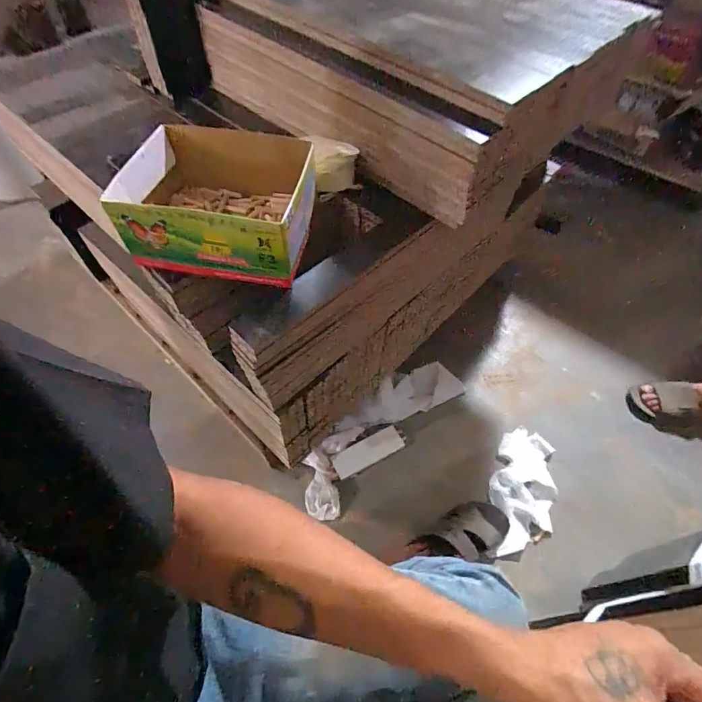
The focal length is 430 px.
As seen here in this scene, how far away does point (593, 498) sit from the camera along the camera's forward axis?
102.0cm

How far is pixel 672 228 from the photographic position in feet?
4.66

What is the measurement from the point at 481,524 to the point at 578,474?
0.31 m

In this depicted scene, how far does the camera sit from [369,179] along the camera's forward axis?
0.72m

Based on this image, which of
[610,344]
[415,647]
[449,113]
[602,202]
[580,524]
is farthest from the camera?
[602,202]

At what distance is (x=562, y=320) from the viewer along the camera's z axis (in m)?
1.31

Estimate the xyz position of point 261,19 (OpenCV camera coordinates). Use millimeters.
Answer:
(-160, -600, 763)

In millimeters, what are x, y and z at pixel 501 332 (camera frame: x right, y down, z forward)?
(446, -53, 1246)

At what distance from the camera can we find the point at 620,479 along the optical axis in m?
1.03

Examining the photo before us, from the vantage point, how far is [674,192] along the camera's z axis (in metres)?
1.36

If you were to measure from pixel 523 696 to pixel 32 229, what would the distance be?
1704 millimetres

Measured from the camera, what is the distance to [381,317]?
0.80 metres

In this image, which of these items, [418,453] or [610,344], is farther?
[610,344]

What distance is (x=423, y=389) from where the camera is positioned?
112.8 centimetres

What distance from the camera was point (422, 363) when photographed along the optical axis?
111.9cm

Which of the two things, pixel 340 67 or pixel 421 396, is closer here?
pixel 340 67

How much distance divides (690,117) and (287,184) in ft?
4.16

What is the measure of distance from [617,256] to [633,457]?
2.484 ft

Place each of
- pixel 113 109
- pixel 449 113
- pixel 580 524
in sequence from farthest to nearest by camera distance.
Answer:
pixel 580 524 → pixel 113 109 → pixel 449 113

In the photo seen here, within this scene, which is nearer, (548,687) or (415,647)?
(548,687)

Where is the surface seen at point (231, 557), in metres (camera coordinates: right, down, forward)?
(-0.080, 0.138, 0.289)

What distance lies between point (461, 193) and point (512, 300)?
2.447 feet

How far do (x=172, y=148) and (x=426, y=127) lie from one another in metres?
0.40
